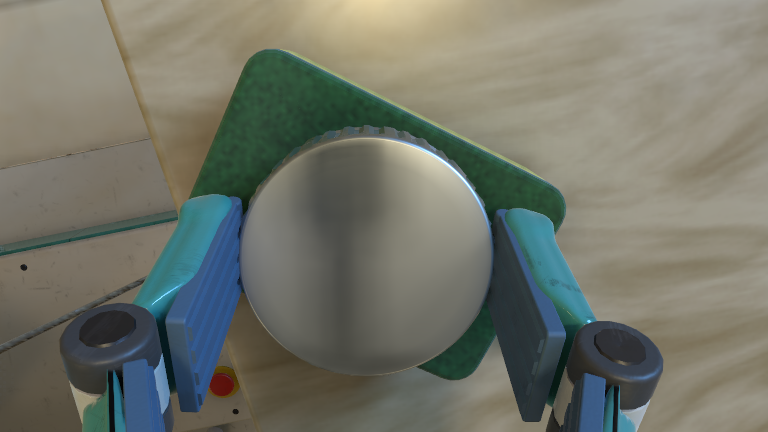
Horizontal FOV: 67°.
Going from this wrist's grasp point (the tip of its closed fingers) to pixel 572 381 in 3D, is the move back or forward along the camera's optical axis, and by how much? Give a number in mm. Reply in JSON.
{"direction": "back", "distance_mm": 34}

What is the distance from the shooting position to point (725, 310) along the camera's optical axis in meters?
0.204

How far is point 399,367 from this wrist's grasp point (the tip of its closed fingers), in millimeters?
28

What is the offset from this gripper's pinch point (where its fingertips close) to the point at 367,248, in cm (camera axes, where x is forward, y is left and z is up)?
(0.1, 0.0, 0.5)

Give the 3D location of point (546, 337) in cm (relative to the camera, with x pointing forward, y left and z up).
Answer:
(10.4, -2.9, -2.2)

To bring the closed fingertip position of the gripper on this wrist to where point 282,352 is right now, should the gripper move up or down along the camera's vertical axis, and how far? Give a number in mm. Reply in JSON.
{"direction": "down", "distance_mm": 35}

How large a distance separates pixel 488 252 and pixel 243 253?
5.8 cm

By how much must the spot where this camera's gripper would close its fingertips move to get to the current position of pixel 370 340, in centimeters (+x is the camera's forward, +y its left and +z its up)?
(0.7, -0.1, -1.8)

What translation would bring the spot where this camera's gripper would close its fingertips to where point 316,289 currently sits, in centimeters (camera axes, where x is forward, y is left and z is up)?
(0.3, 1.2, -0.5)

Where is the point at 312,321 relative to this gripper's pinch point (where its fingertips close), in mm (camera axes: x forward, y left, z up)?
(5, 13, -13)

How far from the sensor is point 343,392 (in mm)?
207

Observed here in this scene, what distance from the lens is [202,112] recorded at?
18.0cm

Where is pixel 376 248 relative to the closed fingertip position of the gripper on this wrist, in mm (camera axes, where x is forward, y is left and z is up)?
(1, -2, 5)

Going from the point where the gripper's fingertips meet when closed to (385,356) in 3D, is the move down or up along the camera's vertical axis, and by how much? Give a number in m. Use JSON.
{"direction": "down", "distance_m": 0.022}

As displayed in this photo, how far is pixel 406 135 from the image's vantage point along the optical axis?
0.135m

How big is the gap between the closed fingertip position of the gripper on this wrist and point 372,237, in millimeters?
8

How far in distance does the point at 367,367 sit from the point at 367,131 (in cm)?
5.8

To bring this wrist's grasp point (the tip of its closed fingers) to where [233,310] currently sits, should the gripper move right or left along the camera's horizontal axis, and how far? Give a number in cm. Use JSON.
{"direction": "left", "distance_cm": 3.1}

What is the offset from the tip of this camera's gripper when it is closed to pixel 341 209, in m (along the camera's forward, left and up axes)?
(-0.002, 0.006, 0.014)

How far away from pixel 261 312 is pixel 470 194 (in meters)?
0.057
